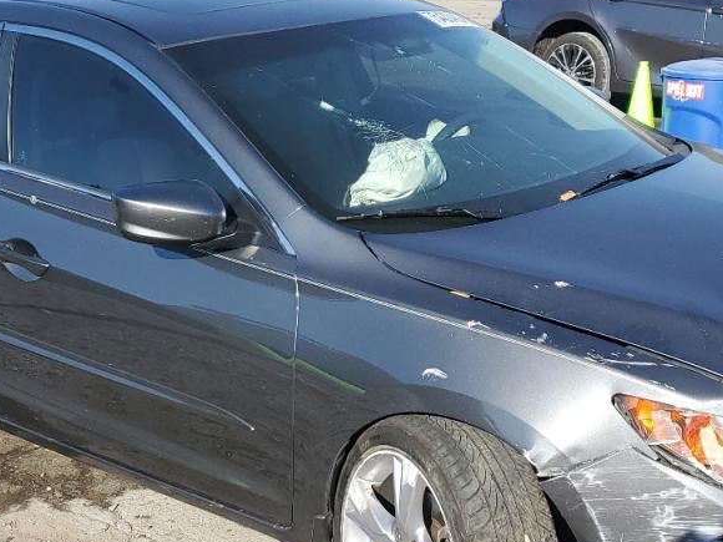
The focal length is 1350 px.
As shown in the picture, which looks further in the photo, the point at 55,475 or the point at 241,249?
the point at 55,475

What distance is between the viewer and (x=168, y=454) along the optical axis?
383cm

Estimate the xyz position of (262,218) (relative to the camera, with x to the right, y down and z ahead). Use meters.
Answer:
(-0.26, -0.14, 3.53)

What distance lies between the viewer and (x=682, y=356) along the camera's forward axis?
293 centimetres

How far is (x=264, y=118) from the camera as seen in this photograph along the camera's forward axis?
3762mm

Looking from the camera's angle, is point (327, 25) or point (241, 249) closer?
point (241, 249)

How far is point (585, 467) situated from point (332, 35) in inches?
72.9

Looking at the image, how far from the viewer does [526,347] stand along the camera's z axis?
2999mm

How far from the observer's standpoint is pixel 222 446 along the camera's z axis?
366 cm

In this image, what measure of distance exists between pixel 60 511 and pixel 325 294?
1651 mm

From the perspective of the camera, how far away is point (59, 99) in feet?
13.7

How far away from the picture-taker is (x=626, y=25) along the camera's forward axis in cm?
1125

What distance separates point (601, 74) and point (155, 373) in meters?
8.34

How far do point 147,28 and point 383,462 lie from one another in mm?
1612

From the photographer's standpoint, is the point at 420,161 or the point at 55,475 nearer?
the point at 420,161

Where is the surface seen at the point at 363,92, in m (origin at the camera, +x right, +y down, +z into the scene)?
(0.01, -0.53, 4.03)

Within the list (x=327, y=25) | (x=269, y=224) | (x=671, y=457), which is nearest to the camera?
(x=671, y=457)

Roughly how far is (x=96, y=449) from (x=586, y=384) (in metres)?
1.78

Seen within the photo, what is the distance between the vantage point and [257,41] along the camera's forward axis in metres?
4.08

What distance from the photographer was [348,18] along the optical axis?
436 centimetres

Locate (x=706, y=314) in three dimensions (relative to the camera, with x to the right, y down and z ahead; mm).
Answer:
(795, 101, 3087)

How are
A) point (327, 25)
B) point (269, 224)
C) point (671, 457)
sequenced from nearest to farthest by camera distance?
point (671, 457), point (269, 224), point (327, 25)

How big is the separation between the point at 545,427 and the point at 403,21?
6.49 feet
